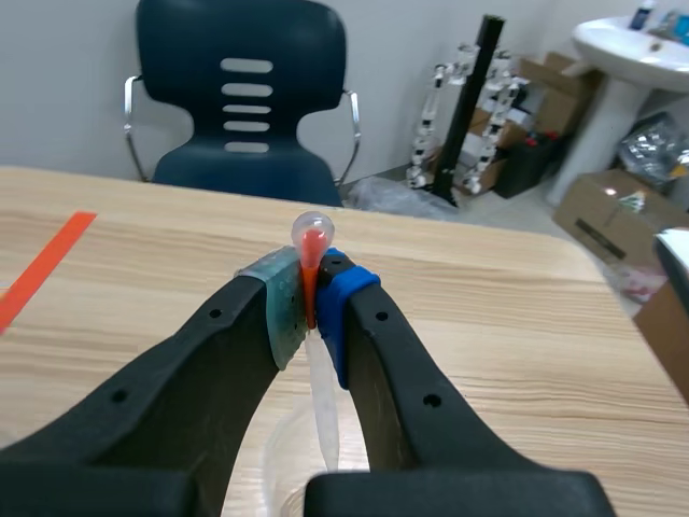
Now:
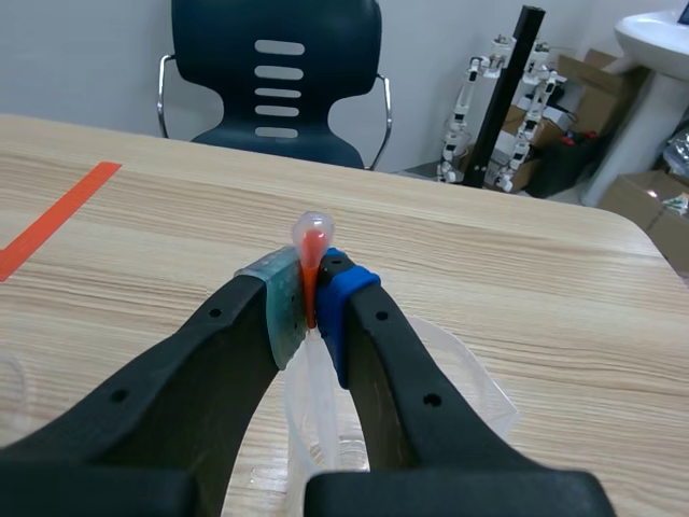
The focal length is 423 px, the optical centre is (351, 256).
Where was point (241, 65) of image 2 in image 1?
[208, 83]
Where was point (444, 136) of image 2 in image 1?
[412, 141]
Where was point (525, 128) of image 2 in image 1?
[490, 132]
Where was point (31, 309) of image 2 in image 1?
[19, 376]
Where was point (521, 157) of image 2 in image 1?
[487, 160]
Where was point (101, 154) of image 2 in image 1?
[76, 203]
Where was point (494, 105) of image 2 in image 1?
[460, 111]
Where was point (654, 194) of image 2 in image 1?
[611, 192]
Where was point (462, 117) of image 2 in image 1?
[429, 123]
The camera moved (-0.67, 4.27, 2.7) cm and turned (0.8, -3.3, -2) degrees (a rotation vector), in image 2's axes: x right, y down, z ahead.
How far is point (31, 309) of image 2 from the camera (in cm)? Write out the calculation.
Match in image 1: (19, 376)
Lens distortion: small
With the camera's turn undone = (19, 376) rotated by (-0.8, 3.3, 2) degrees = (52, 366)
Shift in y = 366 - 309 = 57 px
Pixels from centre = 366 - 256 = 110 px
Depth = (focal length * move down - pixels from centre * move ahead) / shift = (423 * 4.27 - 110 * 2.7) / 57 = (1806.21 - 297) / 57 = 1509.21 / 57 = 26.5 cm
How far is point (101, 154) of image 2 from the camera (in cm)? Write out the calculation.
Match in image 1: (76, 203)
Lens distortion: small
With the camera's turn undone = (76, 203) rotated by (-0.8, 3.3, 2) degrees = (112, 202)
Shift in y = 202 - 154 = 48 px
Pixels from centre = 202 - 256 = -54 px
Depth = (focal length * move down - pixels from centre * move ahead) / shift = (423 * 4.27 - (-54) * 2.7) / 48 = (1806.21 - (-145.8)) / 48 = 1952.01 / 48 = 40.7 cm
